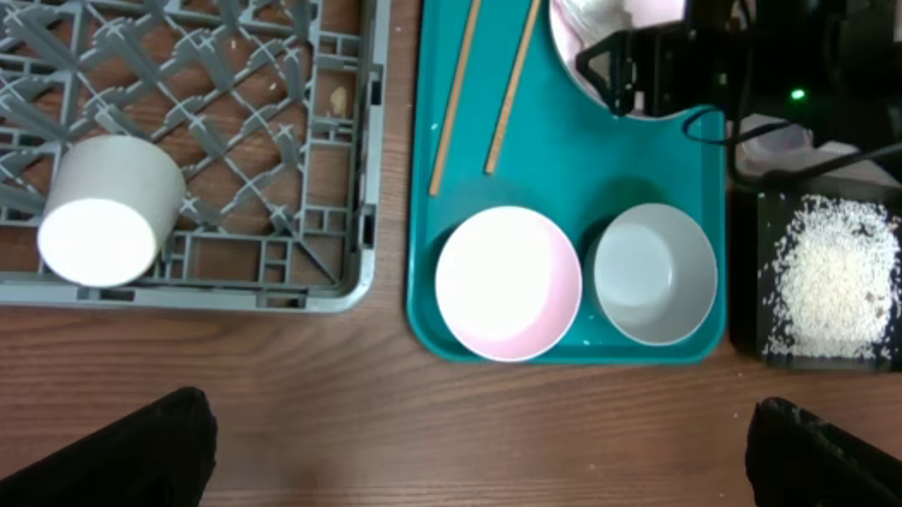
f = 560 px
1. My fingers vs the teal tray seen at column 590, row 162: how far apart, left to right? Reply in plain English.
Probably 99 millimetres right.
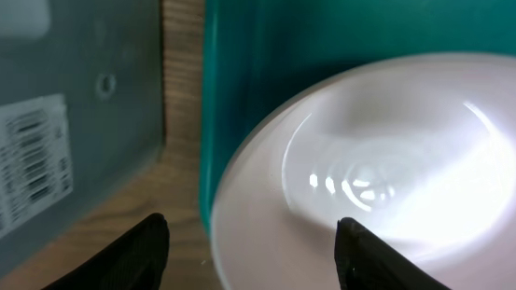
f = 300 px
2. My fingers vs the teal tray seen at column 313, row 14: how far apart, left to right? Reply in plain English.
Probably 23 millimetres right.
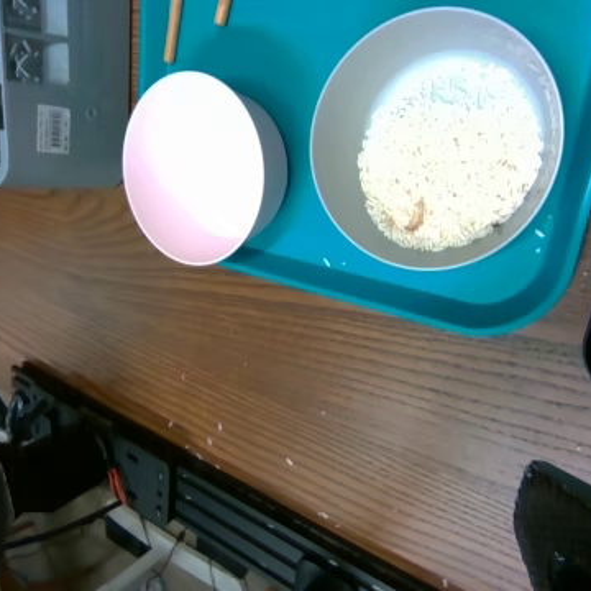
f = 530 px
3. My fingers vs the teal tray seen at column 273, row 54: how far apart, left to right? Reply in plain English.
Probably 7 millimetres right.
